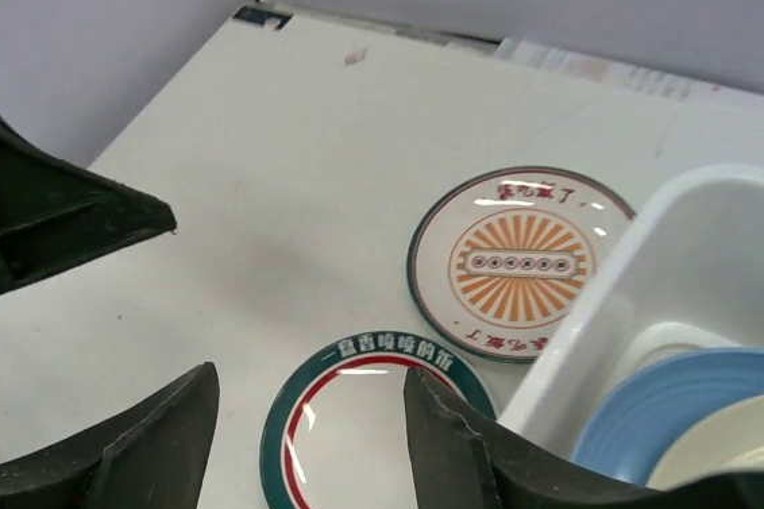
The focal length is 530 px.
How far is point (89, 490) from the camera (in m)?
0.07
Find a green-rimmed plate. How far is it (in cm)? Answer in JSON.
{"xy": [336, 478], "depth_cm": 43.7}
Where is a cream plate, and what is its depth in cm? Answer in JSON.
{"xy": [510, 246], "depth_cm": 48.3}
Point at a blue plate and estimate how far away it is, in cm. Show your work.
Pixel: (678, 390)
Edge pixels: (641, 370), (686, 429)
Size in pixels = sqrt((686 - 641)^2 + (429 - 370)^2) = 74 px
Actual size: about 4.2 cm
Distance from the camera = focal length * actual size / size in pixels = 530 * 4.2 / 74 = 30.1 cm
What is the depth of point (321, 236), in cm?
55.9
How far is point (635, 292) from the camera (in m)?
0.31
